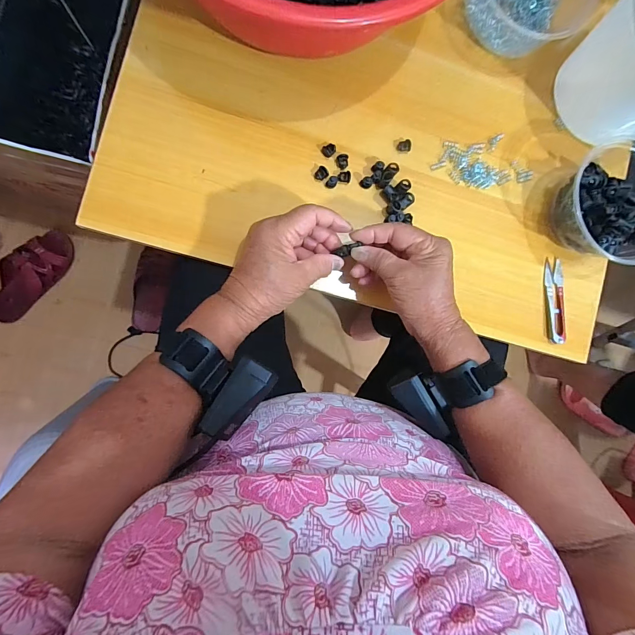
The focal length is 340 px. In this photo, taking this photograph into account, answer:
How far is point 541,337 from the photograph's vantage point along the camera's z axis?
40.8cm

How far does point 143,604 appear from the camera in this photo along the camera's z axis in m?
0.158

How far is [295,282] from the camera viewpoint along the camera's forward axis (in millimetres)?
311

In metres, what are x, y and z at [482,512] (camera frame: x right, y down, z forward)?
(0.099, 0.117, 0.205)

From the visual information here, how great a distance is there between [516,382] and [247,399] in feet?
3.109

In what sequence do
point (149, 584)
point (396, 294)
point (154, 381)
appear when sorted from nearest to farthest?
point (149, 584) < point (154, 381) < point (396, 294)

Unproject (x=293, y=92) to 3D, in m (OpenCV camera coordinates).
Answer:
(-0.026, -0.245, 0.370)

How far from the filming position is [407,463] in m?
0.265

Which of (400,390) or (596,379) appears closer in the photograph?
(400,390)

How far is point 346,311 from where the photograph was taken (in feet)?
2.797

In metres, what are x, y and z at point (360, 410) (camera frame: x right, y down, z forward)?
(0.043, 0.092, 0.338)

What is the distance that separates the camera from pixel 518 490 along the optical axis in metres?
0.277

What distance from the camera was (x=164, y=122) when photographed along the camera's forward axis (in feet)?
1.141

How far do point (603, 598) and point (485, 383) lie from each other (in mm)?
148

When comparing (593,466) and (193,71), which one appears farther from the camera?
(593,466)

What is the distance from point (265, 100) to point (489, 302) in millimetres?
342

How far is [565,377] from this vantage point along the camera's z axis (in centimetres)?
91.9

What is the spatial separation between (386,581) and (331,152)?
0.372 metres

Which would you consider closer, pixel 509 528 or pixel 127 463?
pixel 509 528

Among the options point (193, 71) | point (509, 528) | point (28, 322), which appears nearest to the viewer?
point (509, 528)

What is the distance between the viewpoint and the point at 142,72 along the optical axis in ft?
1.132

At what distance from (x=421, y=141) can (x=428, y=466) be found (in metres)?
0.342

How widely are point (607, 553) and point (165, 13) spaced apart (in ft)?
1.986
